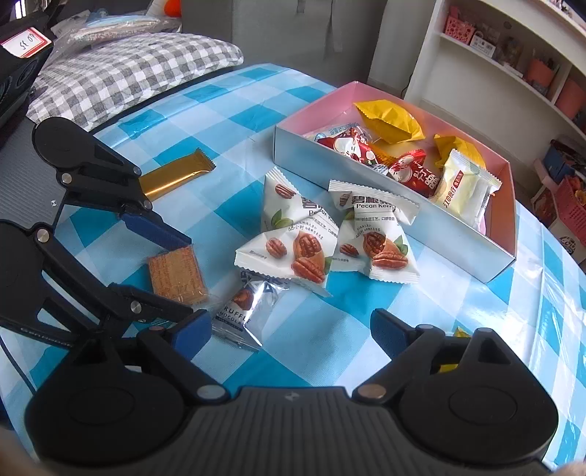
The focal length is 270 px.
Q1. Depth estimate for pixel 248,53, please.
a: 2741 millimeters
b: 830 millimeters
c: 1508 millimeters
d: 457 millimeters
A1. d

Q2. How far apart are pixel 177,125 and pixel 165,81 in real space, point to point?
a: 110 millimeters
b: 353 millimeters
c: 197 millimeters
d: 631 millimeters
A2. a

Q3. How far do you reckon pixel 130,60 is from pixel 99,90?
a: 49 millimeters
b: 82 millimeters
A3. b

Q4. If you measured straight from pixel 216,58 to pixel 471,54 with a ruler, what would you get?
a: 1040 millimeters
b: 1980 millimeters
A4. a

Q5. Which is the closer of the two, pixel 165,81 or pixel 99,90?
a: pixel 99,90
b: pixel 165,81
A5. a

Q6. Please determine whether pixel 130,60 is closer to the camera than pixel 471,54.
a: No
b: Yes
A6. b

